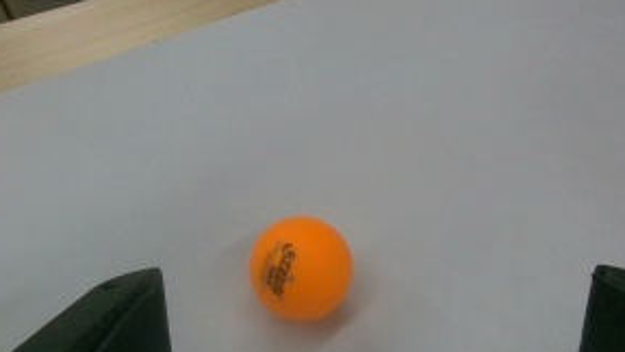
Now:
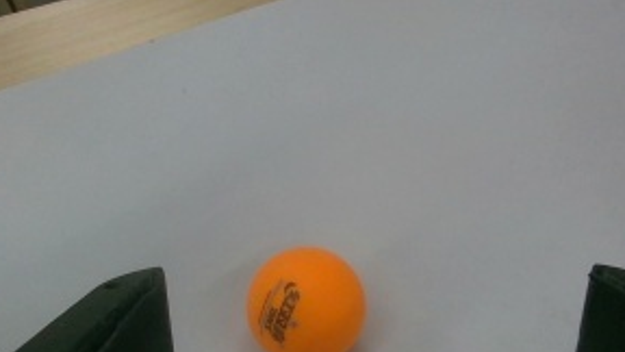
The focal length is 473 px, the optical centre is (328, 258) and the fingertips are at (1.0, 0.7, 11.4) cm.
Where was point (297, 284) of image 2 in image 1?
[293, 245]
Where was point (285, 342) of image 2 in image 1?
[283, 295]
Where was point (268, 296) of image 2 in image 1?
[268, 256]
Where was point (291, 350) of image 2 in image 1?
[289, 303]
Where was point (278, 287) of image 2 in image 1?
[277, 248]
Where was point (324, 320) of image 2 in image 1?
[318, 279]
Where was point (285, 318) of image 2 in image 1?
[283, 274]
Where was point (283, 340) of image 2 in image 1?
[281, 293]
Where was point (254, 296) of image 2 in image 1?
[256, 258]
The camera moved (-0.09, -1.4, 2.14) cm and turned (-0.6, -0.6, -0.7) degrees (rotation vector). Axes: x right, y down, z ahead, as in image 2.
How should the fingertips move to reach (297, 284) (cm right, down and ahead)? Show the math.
Same point in image 1: (293, 245)
Lens distortion: small
With the camera's turn undone = (293, 245) rotated by (0.6, 0.6, 0.7) degrees = (298, 240)
Disparity in y = 240 − 284 = -44 px
Pixels from centre = 240 − 258 = -18 px
Depth = (focal length × move down − pixels from centre × move ahead) ÷ disparity = (473 × (-1.4) − (-18) × 2.14) ÷ (-44) = (-662.2 − (-38.52)) ÷ (-44) = -623.68 ÷ (-44) = 14.2 cm
Right of the camera = (x − centre x) × depth ÷ focal length = (297 − 328) × 14.2 ÷ 473 = -0.9 cm
Down from the camera = (y − centre y) × depth ÷ focal length = (284 − 258) × 14.2 ÷ 473 = 0.8 cm
Offset = (right, down, depth) − fingertips = (-0.9, 0.8, 14.2) − (1.0, 0.7, 11.4) = (-1.9, 0.1, 2.8) cm
Between the fingers? no
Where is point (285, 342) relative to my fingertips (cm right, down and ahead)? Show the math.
Same point in image 1: (283, 295)
Lens distortion: small
With the camera's turn undone = (283, 295) rotated by (0.6, 0.6, 0.7) degrees = (288, 289)
Disparity in y = 289 − 342 = -53 px
Pixels from centre = 289 − 258 = 31 px
Depth = (focal length × move down − pixels from centre × move ahead) ÷ disparity = (473 × (-1.4) − 31 × 2.14) ÷ (-53) = (-662.2 − 66.34) ÷ (-53) = -728.54 ÷ (-53) = 13.7 cm
Right of the camera = (x − centre x) × depth ÷ focal length = (285 − 328) × 13.7 ÷ 473 = -1.2 cm
Down from the camera = (y − centre y) × depth ÷ focal length = (342 − 258) × 13.7 ÷ 473 = 2.4 cm
Offset = (right, down, depth) − fingertips = (-1.2, 2.4, 13.7) − (1.0, 0.7, 11.4) = (-2.2, 1.7, 2.3) cm
Between the fingers? no
